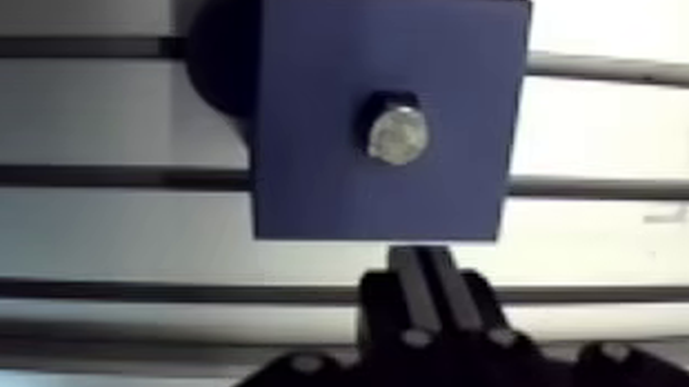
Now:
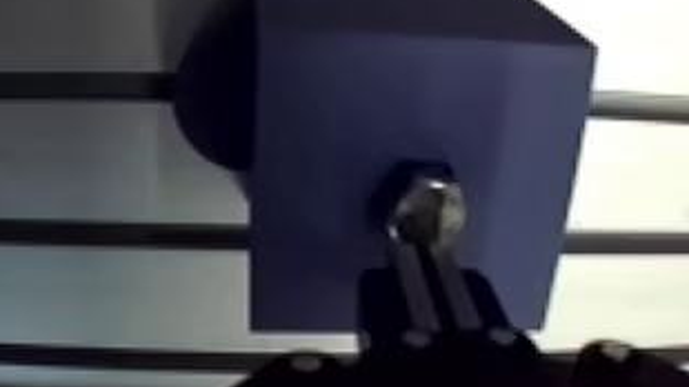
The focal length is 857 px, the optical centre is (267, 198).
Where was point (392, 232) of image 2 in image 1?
[371, 151]
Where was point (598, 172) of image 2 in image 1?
[546, 125]
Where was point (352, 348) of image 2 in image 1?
[336, 281]
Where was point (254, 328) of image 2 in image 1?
[256, 238]
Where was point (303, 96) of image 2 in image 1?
[298, 43]
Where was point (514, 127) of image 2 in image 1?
[468, 70]
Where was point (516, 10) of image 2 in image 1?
out of view
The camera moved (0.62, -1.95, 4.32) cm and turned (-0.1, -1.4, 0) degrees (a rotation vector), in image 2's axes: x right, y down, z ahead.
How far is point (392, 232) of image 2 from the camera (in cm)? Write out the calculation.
Match in image 1: (371, 151)
Lens distortion: small
Without the rotation = (371, 151) rotated by (0.1, 1.4, 0) degrees = (392, 149)
Parallax in y = 149 − 232 = -83 px
Pixels from centre = 149 − 198 = -49 px
Depth = (focal length × move down − pixels from centre × move ahead) ÷ parallax = (857 × (-1.95) − (-49) × 4.32) ÷ (-83) = (-1671.15 − (-211.68)) ÷ (-83) = -1459.47 ÷ (-83) = 17.6 cm
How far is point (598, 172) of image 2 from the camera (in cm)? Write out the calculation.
Match in image 1: (546, 125)
Lens distortion: too large to triangulate
Estimated depth ≈ 26.5 cm
